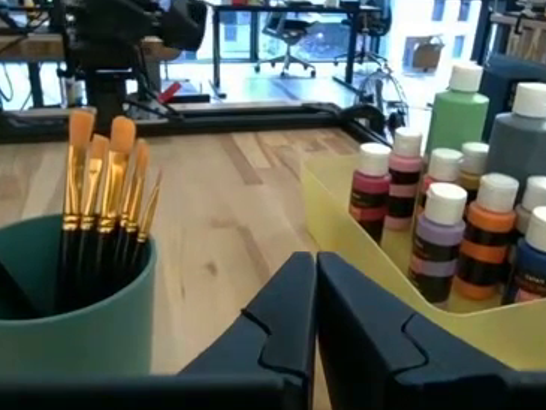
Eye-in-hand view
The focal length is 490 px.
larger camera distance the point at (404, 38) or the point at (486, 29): The point at (404, 38)
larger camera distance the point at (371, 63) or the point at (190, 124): The point at (371, 63)
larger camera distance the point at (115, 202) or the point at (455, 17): The point at (455, 17)
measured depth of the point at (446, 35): 16.6ft
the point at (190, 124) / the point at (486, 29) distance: 13.4ft
